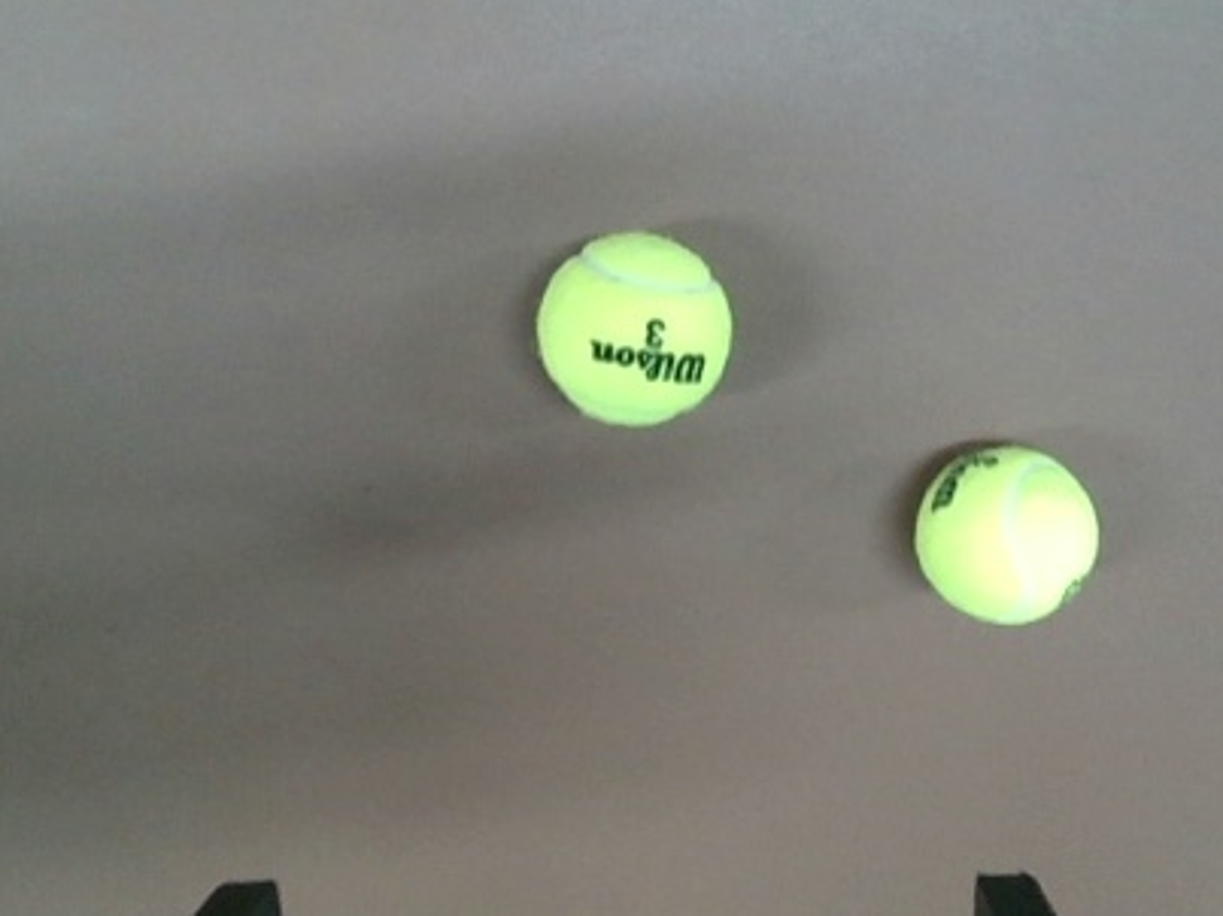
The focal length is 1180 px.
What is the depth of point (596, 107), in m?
0.429
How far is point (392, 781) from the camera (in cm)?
52.9
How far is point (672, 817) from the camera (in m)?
0.540
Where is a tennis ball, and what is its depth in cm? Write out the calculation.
Position in the image: (635, 329)
Endpoints: (538, 330), (729, 330)
Apparent span = 729 - 538 = 191 px
Real span ~ 6.6 cm
Depth = focal length * real span / apparent span = 1180 * 6.6 / 191 = 40.8 cm
